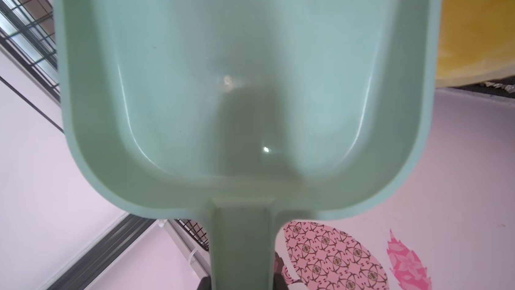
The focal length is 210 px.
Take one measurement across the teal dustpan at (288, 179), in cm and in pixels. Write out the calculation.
Actual size ≈ 12.0 cm
Edges: (87, 179), (404, 179)
Size in the image = 404 - 87 = 317 px
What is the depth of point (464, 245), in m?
0.243
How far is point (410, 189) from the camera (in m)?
0.297
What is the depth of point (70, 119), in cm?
8.1
